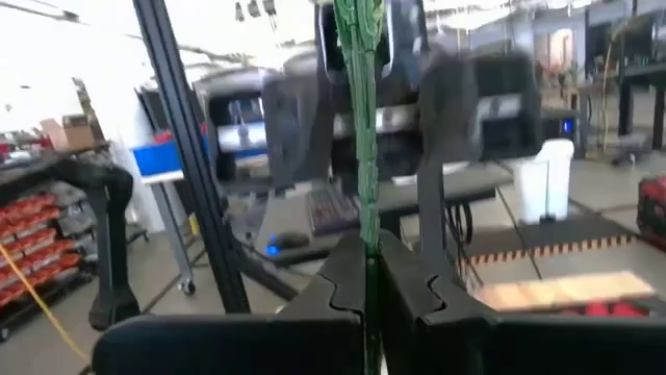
Q: From the camera's point of view, which is nearer: point (x=59, y=221) or point (x=551, y=269)?
A: Point (x=551, y=269)
Q: How far away does point (x=70, y=319) sit from the point where this was shot?
A: 2.58 meters
Q: Quick one: point (x=644, y=304) nearer the lens than point (x=332, y=195)? Reply YES or NO.
A: YES
Q: What's the z-distance of point (x=43, y=98) from the camera?
A: 3.25 meters
Q: How far away from the viewer does point (x=189, y=272) sit?
A: 2.65 meters
Q: Determine the distance from point (x=70, y=319) to point (x=551, y=269).
A: 3.51 meters
Q: Straight-line distance, point (x=59, y=221) to point (x=43, y=98)?
A: 1.22 meters
